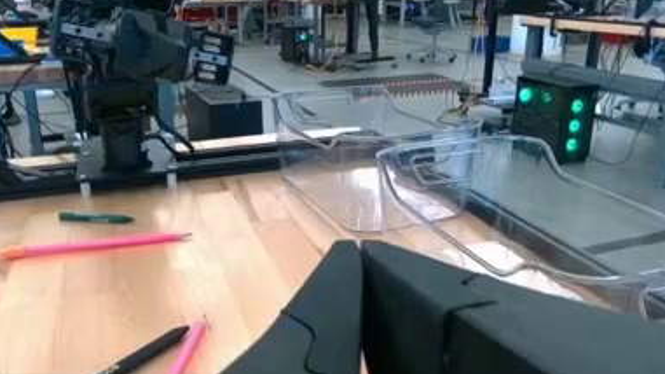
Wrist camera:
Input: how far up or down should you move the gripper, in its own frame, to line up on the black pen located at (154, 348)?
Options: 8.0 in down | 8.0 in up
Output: 8.0 in down
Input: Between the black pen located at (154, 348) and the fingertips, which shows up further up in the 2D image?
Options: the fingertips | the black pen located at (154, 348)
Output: the fingertips
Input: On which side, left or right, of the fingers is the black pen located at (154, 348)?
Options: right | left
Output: left
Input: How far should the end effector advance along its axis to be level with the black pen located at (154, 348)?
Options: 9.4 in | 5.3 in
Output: 9.4 in
